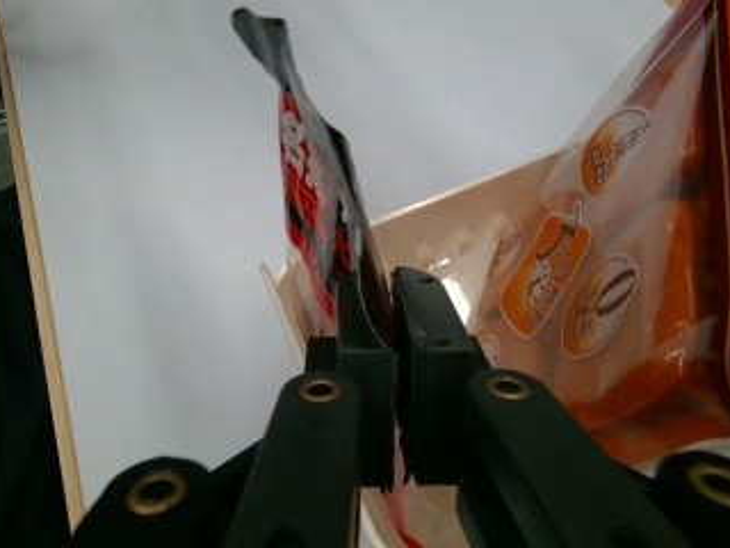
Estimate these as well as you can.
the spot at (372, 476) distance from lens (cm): 7.8
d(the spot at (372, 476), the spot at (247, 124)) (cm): 31.1
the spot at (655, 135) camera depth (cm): 16.4
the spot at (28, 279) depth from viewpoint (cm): 32.3
